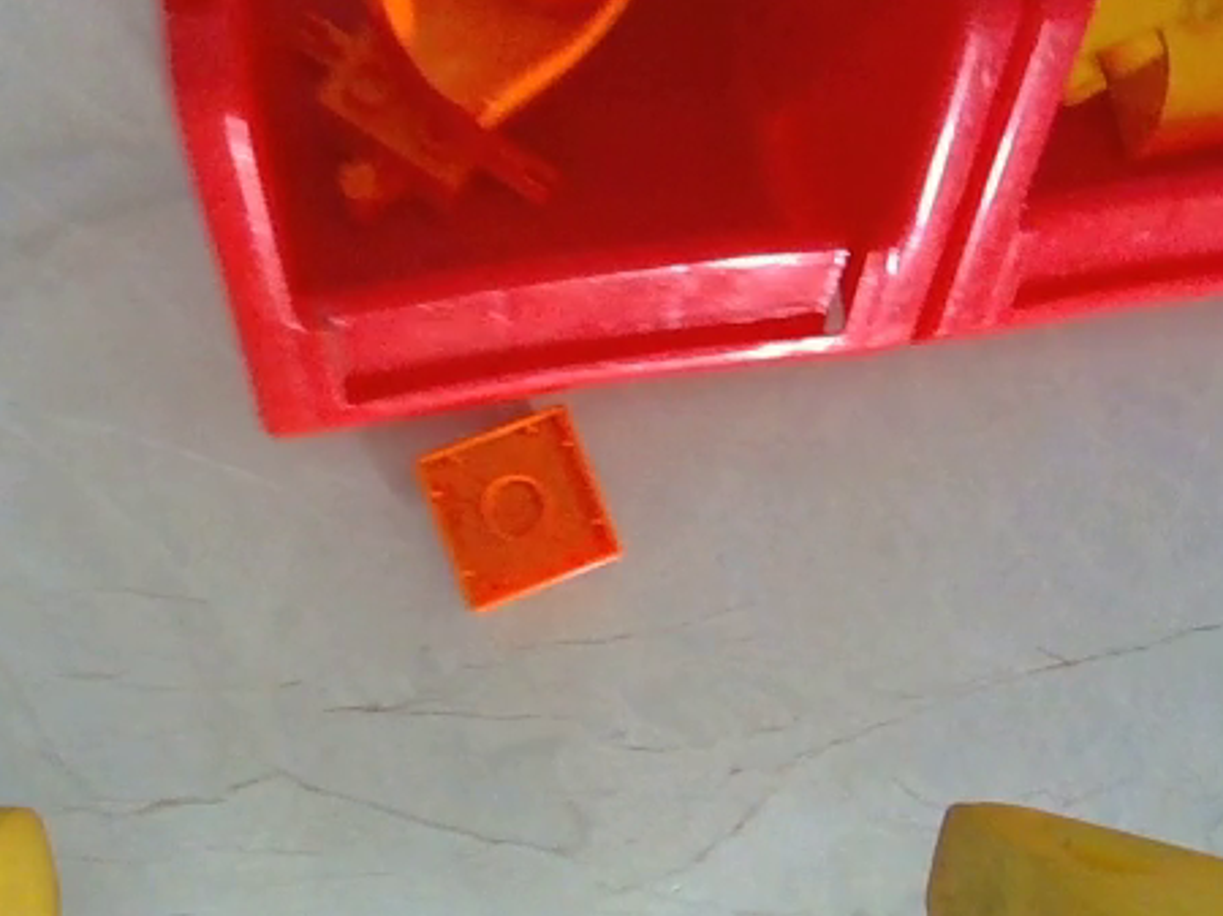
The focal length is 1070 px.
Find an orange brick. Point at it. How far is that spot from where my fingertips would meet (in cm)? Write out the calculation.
Where the fingertips would meet: pixel (490, 867), depth ≈ 9.3 cm
Orange brick: pixel (512, 493), depth ≈ 20.7 cm
Ahead = object depth - fingertip depth = 20.7 - 9.3 = 11.4 cm
Right of the fingertips ≈ 0.5 cm
Down from the fingertips ≈ -2.9 cm
Total distance = sqrt(ahead^2 + right^2 + down^2) = sqrt(11.4^2 + 0.5^2 + (-2.9)^2) = 11.8 cm
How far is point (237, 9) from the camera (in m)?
0.150
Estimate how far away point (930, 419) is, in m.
0.228
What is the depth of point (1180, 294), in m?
0.197
